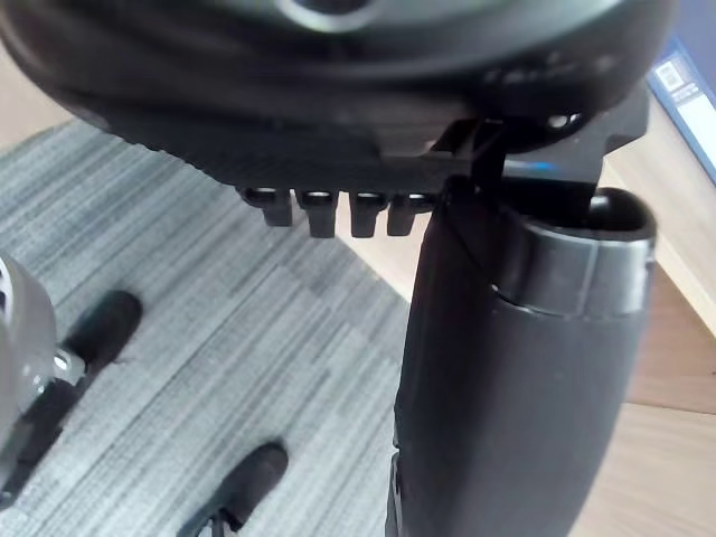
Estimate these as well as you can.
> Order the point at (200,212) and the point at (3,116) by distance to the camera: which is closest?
point at (3,116)
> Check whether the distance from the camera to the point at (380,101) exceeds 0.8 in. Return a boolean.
true
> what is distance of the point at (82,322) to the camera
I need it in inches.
19.2
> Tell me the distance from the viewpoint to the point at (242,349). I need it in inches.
22.2
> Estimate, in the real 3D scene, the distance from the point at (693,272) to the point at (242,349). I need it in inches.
23.0
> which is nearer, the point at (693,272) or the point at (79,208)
point at (693,272)
